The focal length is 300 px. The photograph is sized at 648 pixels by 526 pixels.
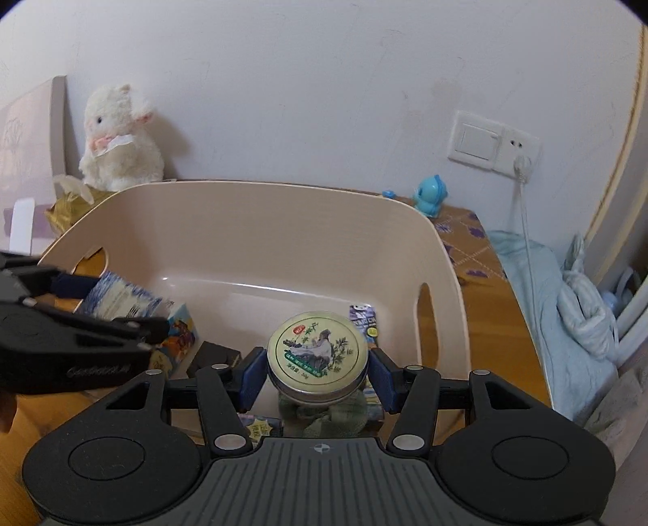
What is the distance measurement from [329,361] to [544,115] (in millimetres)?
555

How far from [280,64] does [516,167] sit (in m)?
0.434

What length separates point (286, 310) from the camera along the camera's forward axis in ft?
0.982

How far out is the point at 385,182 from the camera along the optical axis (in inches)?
19.83

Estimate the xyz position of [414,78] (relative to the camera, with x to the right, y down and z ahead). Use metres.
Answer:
(0.146, -0.320, 0.373)

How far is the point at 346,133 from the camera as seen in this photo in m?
0.453

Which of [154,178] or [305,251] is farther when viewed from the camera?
[154,178]

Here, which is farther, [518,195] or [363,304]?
[518,195]

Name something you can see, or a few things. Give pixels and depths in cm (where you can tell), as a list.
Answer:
- soap box [122, 300]: 17.7 cm
- blue toy [431, 196]: 43.6 cm
- colourful box [180, 332]
- black box [213, 356]
- round metal tin [318, 356]: 13.6 cm

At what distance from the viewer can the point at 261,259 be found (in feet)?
0.978

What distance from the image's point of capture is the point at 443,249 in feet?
0.640

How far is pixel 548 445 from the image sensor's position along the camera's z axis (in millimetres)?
46

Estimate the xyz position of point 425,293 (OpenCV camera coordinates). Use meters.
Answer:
(0.083, 0.007, 0.232)

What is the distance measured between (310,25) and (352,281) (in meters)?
0.391

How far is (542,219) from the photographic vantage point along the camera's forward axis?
0.492m

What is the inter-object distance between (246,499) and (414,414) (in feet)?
0.150

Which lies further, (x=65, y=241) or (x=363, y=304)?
(x=363, y=304)

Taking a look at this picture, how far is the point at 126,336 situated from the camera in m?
0.130
